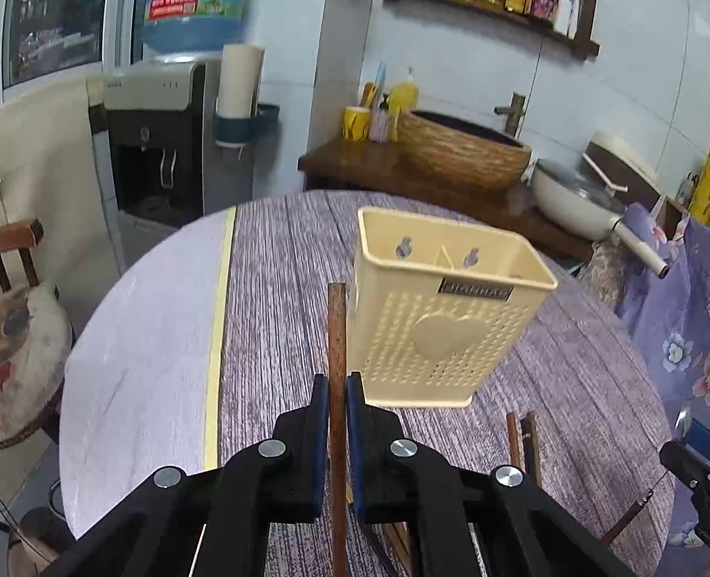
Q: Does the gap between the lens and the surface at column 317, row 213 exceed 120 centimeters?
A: no
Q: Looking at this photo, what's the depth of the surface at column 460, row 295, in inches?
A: 8.2 inches
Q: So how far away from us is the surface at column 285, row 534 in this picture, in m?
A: 0.188 meters
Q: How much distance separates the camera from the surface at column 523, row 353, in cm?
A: 37.4 centimeters
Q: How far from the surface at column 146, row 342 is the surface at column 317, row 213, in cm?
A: 35.1 centimeters
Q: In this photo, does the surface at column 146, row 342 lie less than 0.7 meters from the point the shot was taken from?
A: yes
